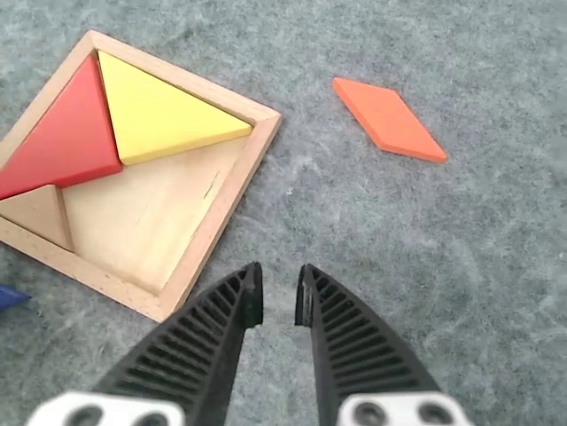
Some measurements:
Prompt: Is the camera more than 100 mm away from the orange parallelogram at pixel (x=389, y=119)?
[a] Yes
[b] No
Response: a

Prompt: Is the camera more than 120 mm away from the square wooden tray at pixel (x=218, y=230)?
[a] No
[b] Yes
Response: b

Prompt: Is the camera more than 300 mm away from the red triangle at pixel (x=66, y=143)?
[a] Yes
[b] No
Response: b

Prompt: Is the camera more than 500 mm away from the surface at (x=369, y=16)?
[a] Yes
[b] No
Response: b

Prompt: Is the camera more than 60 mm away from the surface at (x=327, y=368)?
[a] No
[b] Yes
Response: b

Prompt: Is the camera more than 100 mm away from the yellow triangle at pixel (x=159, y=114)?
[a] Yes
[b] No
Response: a

